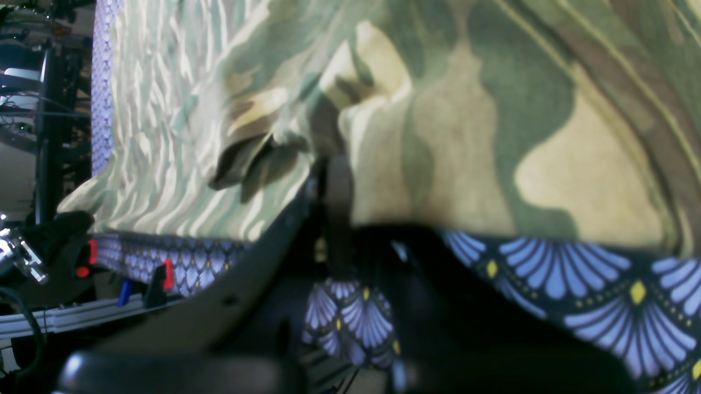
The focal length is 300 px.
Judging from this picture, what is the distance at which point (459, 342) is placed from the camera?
0.05 metres

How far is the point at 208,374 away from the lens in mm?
38

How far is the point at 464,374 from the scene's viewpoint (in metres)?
0.04
